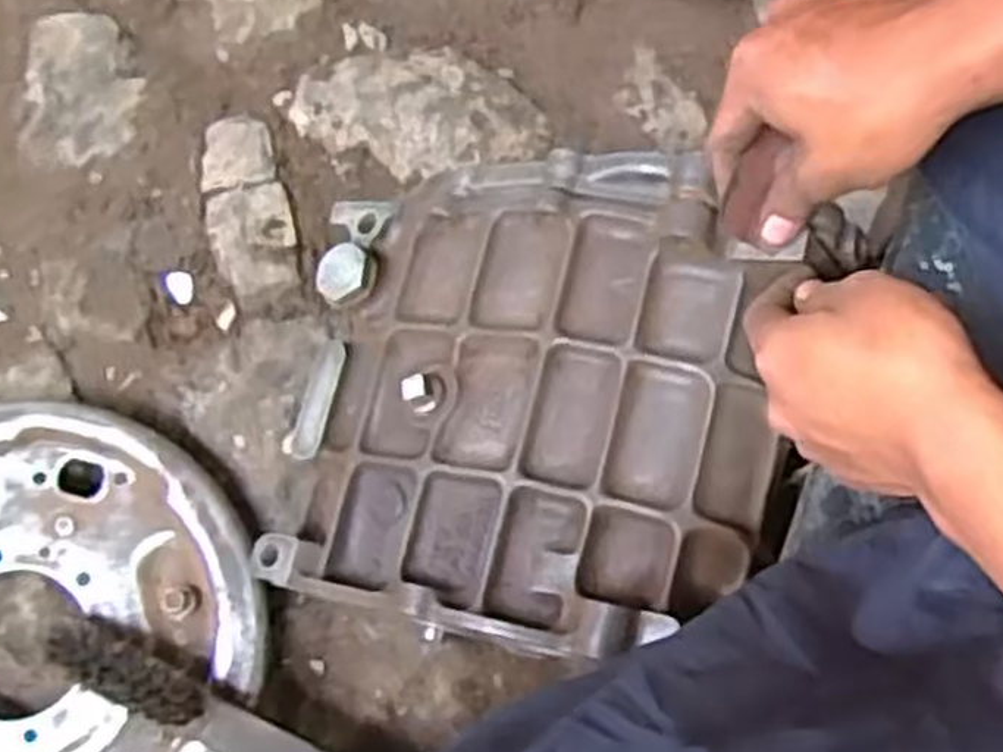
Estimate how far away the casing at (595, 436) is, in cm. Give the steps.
Edge pixels: (629, 150), (502, 648)
Physical size ~ 26.8 cm
Size in the image = sqrt((629 - 502)**2 + (648 - 150)**2) = 514 px
Focal length ~ 1120 px
Depth = focal length * physical size / size in the image = 1120 * 26.8 / 514 = 58.4 cm
